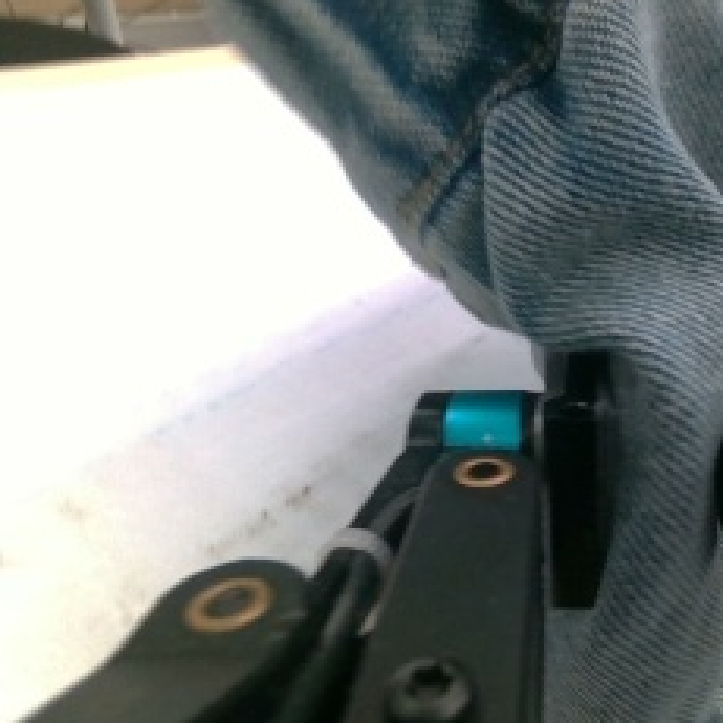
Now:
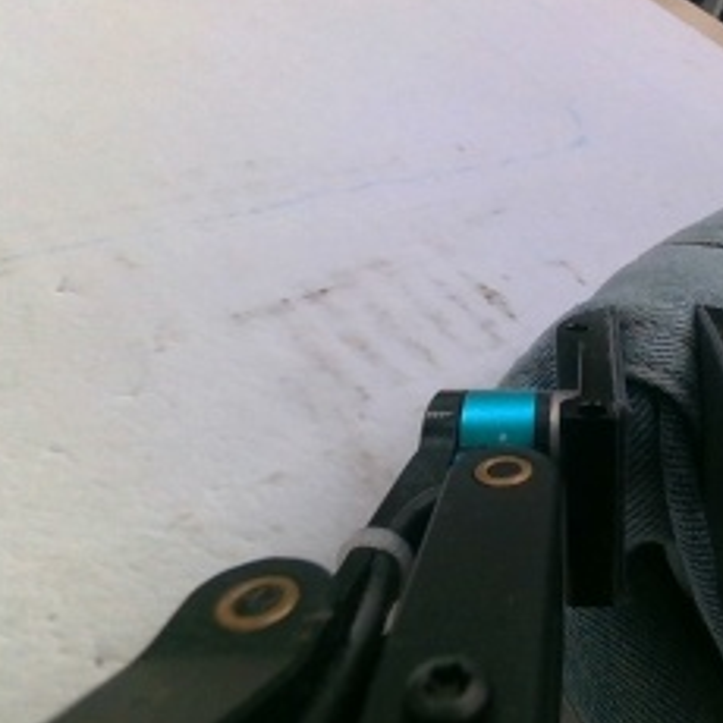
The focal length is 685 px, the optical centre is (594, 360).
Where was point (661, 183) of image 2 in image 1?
hidden
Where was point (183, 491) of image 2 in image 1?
out of view
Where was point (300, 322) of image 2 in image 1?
[286, 538]
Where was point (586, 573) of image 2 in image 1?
on the gripper
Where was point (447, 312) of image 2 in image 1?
hidden
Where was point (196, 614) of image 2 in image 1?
on the gripper
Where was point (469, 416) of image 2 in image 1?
on the gripper
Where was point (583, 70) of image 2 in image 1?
hidden
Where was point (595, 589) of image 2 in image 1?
on the gripper
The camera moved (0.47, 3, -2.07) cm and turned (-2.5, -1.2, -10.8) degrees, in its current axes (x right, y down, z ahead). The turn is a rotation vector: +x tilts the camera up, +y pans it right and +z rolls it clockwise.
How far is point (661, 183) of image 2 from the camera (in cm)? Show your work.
Match in image 1: hidden, so can't triangulate
Depth ~ 29.5 cm
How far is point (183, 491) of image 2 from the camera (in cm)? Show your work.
Match in image 1: out of view, so can't triangulate
Depth ~ 13.6 cm
